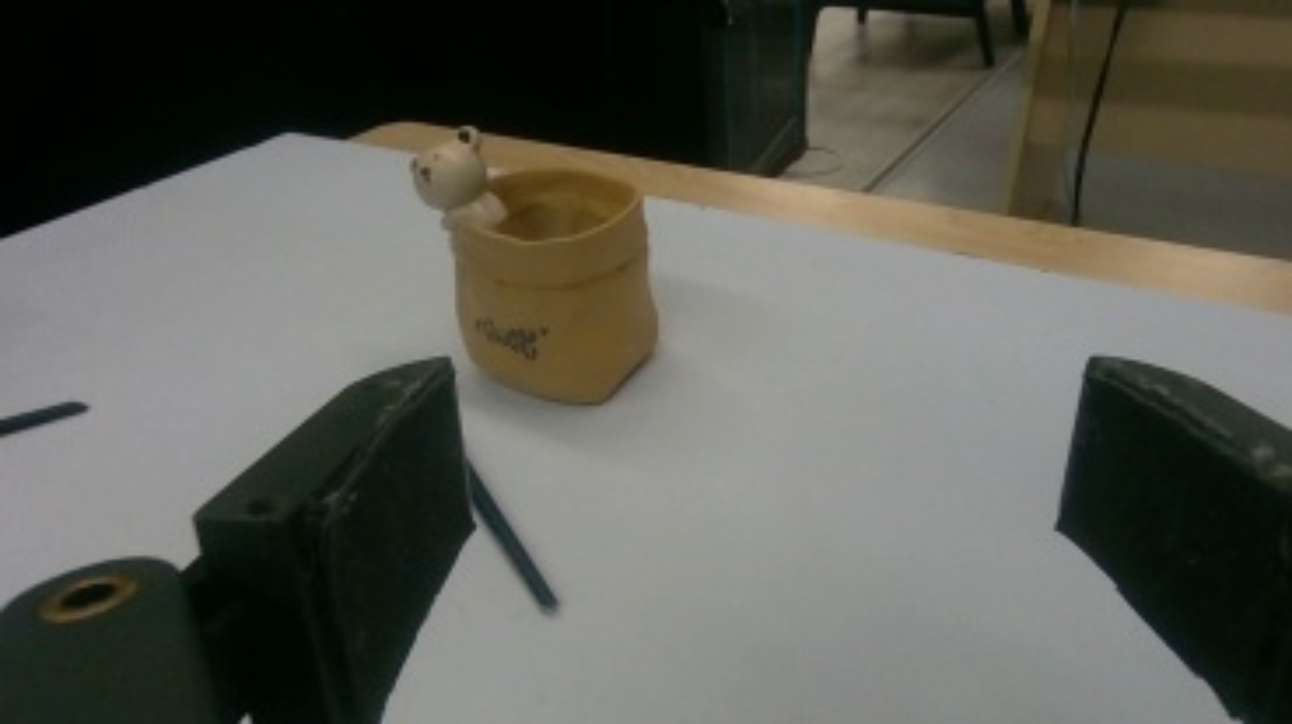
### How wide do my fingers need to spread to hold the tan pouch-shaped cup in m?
0.077 meters.

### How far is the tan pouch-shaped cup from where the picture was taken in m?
0.291 meters.

